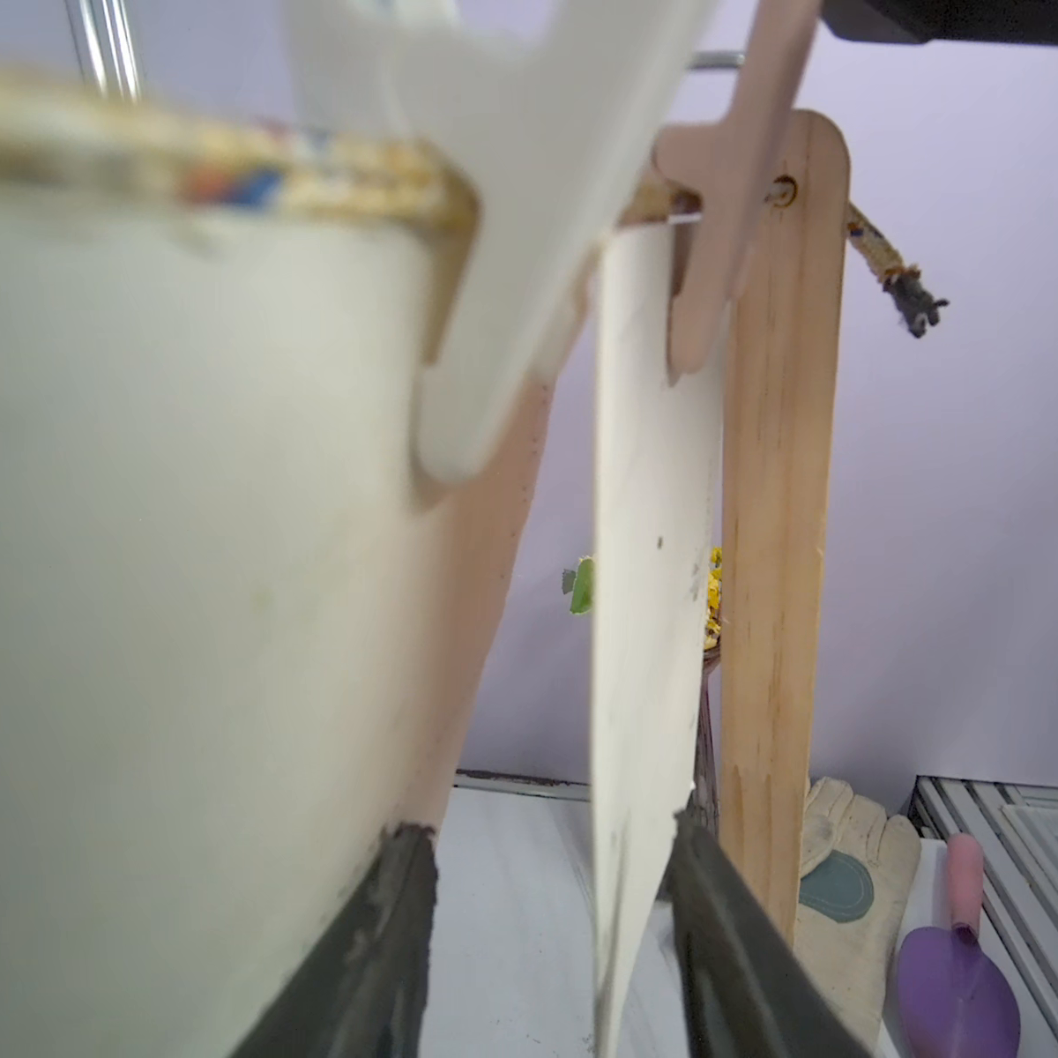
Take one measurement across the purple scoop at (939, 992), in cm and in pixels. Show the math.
Actual size ≈ 7.7 cm
Edges: (896, 992), (1012, 992)
Apparent size = 1012 − 896 = 116 px
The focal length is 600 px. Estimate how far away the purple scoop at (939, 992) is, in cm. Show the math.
Distance from the camera = focal length × actual size / apparent size = 600 × 7.7 / 116 = 39.8 cm
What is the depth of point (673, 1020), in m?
0.398
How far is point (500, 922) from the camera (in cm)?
46.0
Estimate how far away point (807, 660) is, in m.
0.177
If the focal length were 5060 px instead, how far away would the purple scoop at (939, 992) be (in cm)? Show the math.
Distance from the camera = focal length × actual size / apparent size = 5060 × 7.7 / 116 = 335.9 cm
